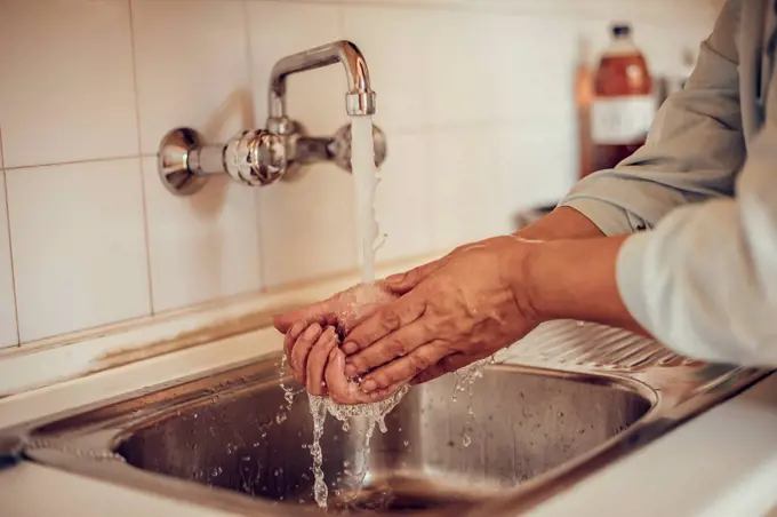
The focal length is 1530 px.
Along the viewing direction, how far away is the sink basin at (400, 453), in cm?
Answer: 126.8
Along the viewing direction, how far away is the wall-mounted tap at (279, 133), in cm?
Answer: 125.0
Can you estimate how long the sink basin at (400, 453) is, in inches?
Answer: 16.3
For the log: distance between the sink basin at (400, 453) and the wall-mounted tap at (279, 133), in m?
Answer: 0.283
